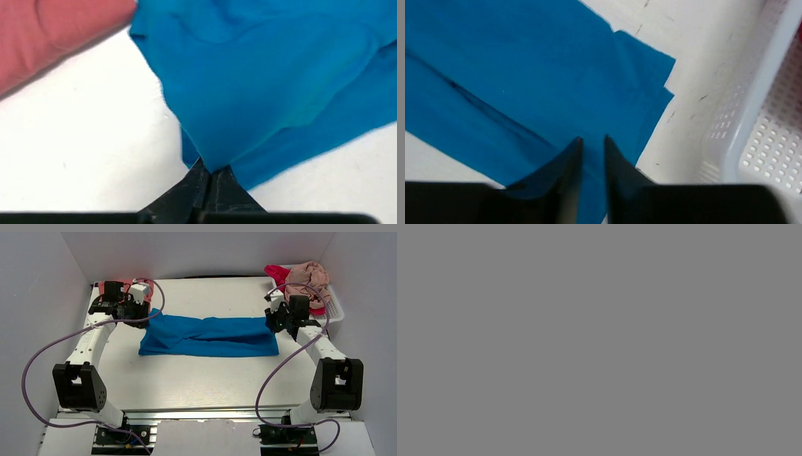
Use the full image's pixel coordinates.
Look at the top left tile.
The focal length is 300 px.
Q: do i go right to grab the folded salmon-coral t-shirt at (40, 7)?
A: no
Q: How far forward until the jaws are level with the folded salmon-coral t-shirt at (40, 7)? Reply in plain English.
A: Ignoring sideways offset, the folded salmon-coral t-shirt at (40, 7) is ahead of the fingertips along the tool axis by 17.1cm.
